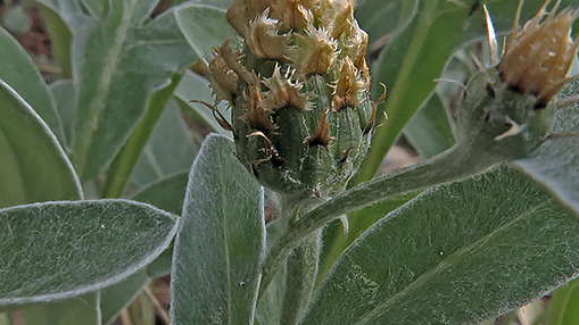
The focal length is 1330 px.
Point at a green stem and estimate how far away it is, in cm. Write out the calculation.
Location: (375, 193)
Edges: (265, 256), (494, 156)
Size in the image = sqrt((494 - 265)**2 + (256 - 156)**2) = 250 px
Physical size ~ 2.1 cm
Distance from the camera = focal length * physical size / size in the image = 1330 * 2.1 / 250 = 11.2 cm
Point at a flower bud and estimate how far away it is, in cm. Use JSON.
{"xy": [298, 65], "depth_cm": 12.4}
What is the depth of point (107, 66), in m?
0.17
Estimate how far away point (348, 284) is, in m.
0.14
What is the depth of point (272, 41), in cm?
12.4
